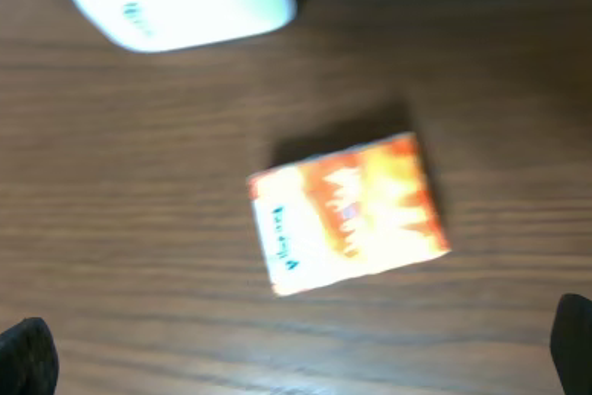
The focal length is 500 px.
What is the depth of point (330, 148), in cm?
24.1
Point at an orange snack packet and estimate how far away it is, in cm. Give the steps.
Pixel: (344, 205)
Opposite edges: (261, 238), (427, 193)
Apparent size = √((427 − 261)² + (238 − 193)²) = 172 px
True size ≈ 7.2 cm
Depth = focal length × true size / apparent size = 500 × 7.2 / 172 = 20.9 cm
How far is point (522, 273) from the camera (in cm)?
22.0
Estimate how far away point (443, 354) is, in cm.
22.3
